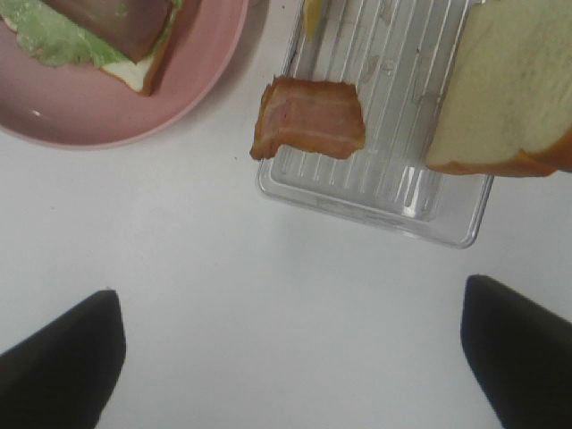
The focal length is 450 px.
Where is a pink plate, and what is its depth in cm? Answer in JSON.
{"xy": [70, 106], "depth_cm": 29.2}
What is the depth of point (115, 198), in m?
0.31
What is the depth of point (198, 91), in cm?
27.7
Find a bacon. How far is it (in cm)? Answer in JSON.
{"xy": [310, 116], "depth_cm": 29.2}
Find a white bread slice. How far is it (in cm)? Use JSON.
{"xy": [505, 120], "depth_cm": 22.0}
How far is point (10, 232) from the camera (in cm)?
30.7
